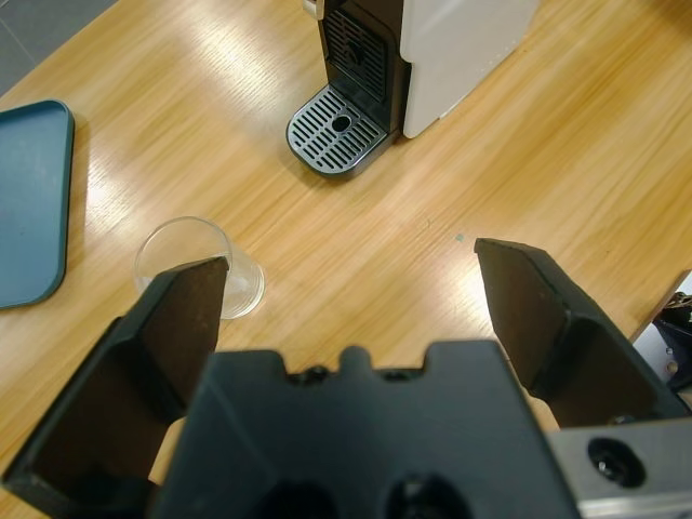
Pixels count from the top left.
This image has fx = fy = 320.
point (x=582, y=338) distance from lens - 0.074 meters
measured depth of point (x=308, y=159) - 0.306 meters
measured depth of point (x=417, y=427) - 0.045 meters
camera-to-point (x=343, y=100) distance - 0.318 meters
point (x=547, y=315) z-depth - 0.080 meters
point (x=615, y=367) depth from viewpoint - 0.066 meters
